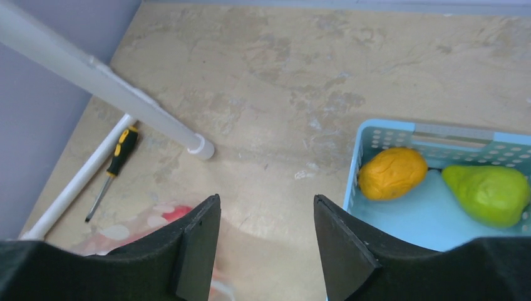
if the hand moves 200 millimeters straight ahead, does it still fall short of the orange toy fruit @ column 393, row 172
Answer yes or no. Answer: No
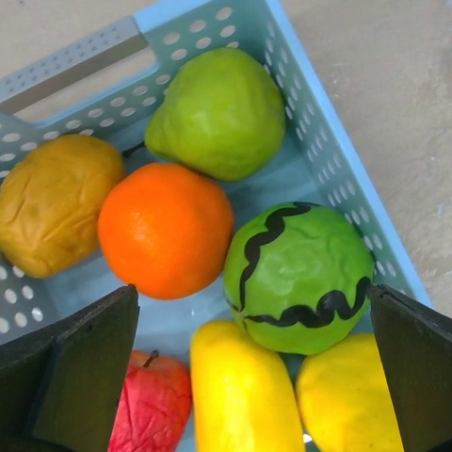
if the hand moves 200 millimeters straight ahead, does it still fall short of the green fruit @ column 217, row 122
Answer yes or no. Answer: No
